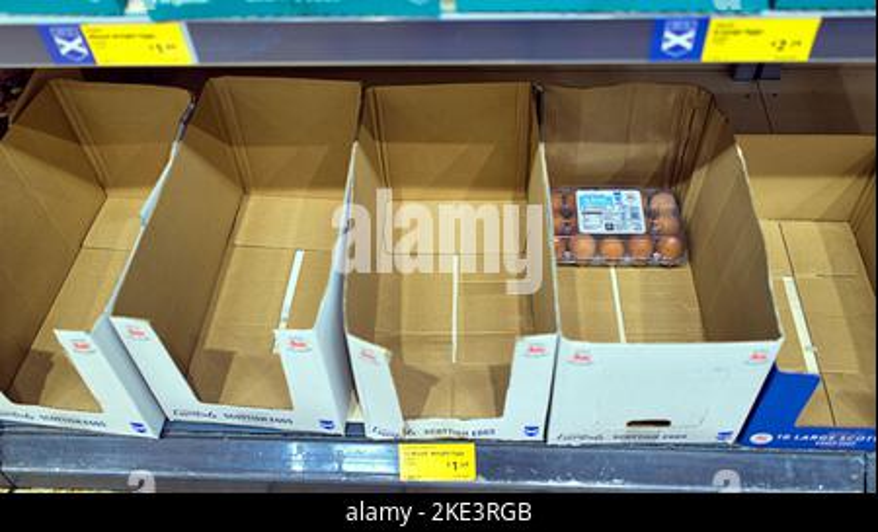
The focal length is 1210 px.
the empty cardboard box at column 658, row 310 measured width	0.9 feet.
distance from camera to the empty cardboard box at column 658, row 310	5.7 feet.
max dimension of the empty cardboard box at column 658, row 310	1.6 feet.
